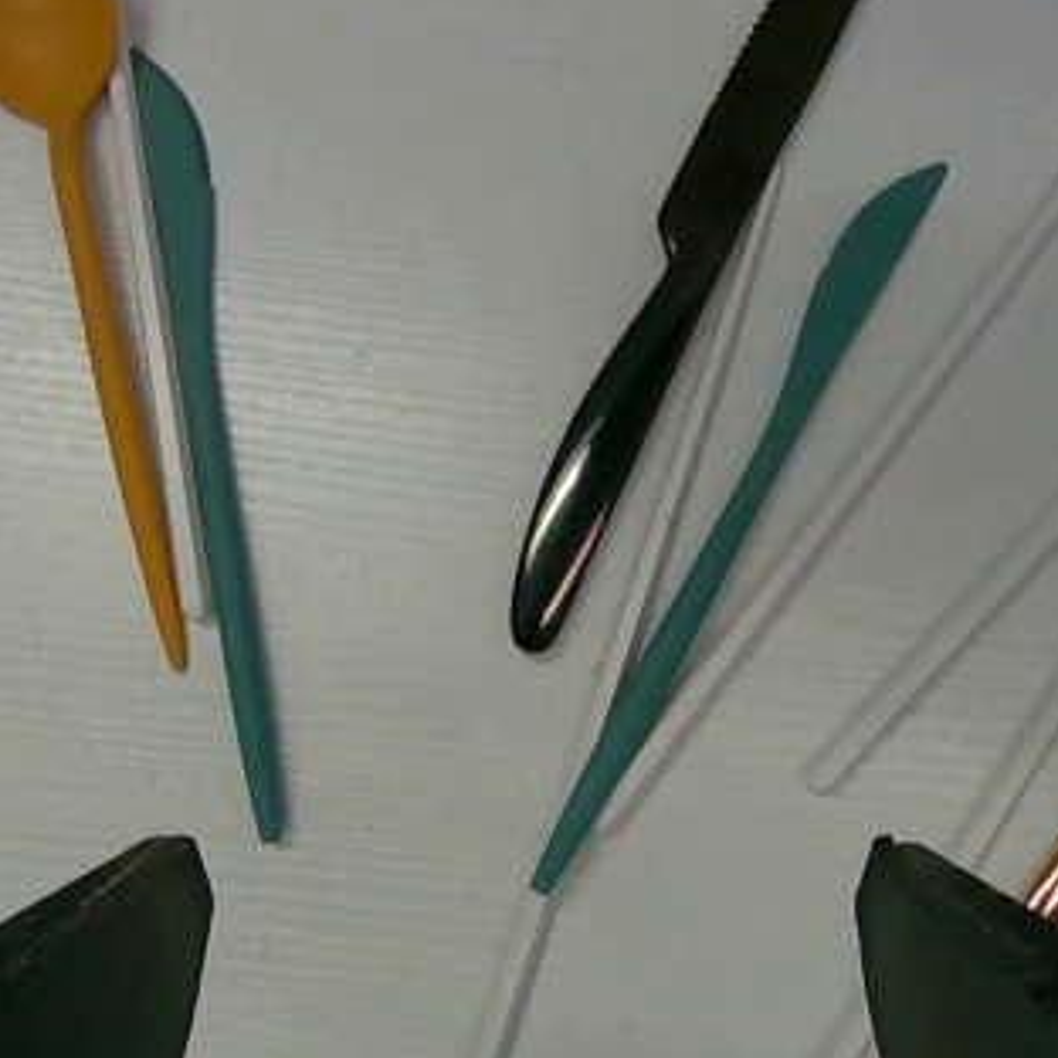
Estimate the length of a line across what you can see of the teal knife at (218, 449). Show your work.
Real size ≈ 18.1 cm
Edges: (164, 72), (274, 840)
Apparent size = √((274 - 164)² + (840 - 72)²) = 776 px
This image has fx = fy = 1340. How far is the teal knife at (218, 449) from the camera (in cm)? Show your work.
Distance from the camera = focal length · real size / apparent size = 1340 · 18.1 / 776 = 31.3 cm
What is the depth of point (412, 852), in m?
0.30
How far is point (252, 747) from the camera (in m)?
0.30
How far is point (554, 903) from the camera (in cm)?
30.1
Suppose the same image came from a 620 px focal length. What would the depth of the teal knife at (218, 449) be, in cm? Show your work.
Distance from the camera = focal length · real size / apparent size = 620 · 18.1 / 776 = 14.5 cm
